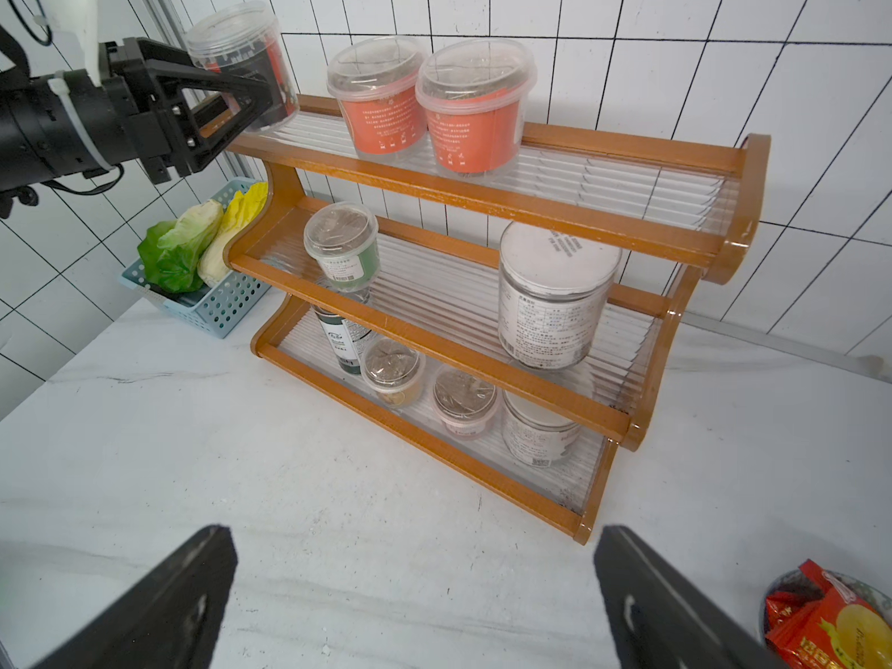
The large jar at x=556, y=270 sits 21.7 centimetres from the gripper's fingertips.
